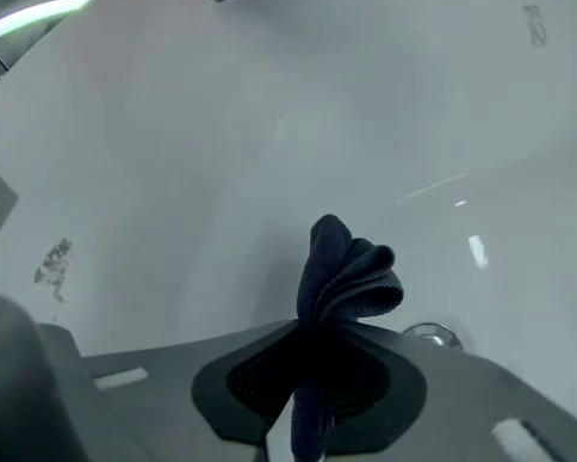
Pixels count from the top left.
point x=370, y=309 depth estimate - 3.7 inches
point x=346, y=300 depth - 3.8 inches
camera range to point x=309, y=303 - 3.9 inches
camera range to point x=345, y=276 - 3.8 inches
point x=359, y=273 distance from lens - 3.7 inches
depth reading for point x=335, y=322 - 3.6 inches
